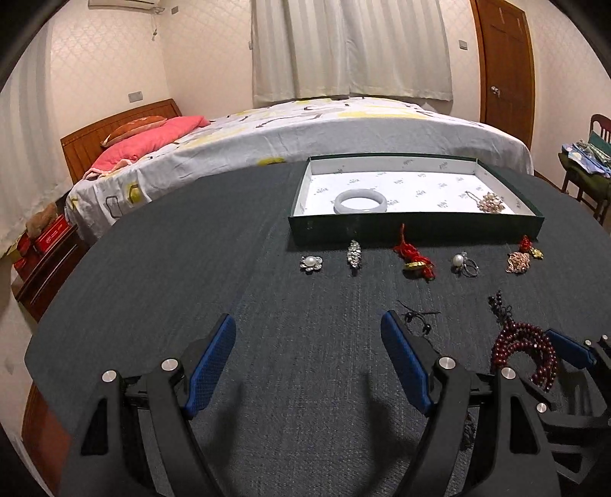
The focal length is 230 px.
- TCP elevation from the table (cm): 4.0
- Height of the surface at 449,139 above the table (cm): 2.5
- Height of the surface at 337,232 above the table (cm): 1.6
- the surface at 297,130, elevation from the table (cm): 5.4
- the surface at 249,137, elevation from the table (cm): 5.6
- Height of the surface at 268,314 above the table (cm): 0.0
